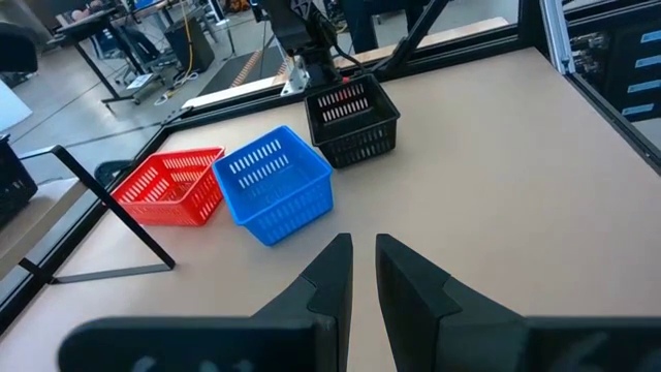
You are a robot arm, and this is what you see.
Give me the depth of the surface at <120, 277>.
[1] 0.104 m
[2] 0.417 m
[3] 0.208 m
[2]

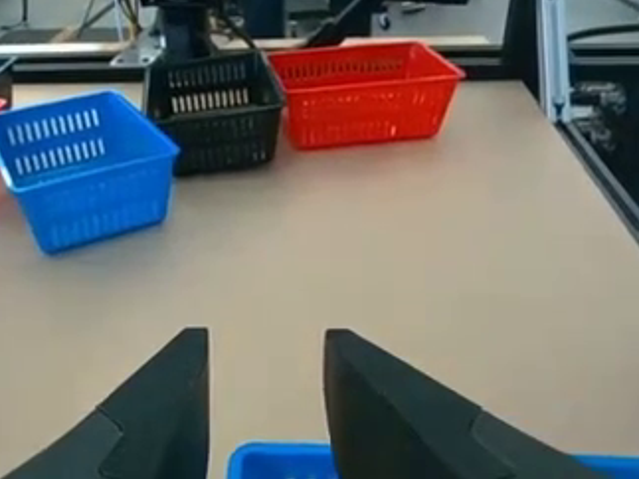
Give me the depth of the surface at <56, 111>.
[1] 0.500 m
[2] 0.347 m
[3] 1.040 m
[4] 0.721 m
[1]

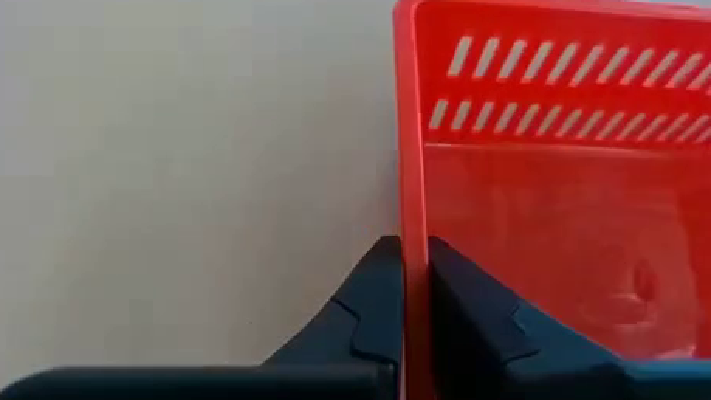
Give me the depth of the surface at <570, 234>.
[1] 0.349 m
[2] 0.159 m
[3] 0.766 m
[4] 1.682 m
[2]

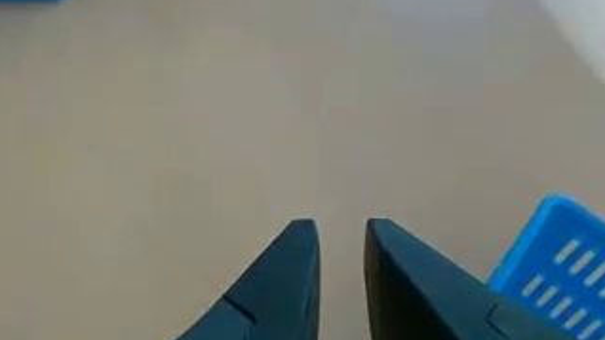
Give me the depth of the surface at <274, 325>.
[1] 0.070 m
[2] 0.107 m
[1]

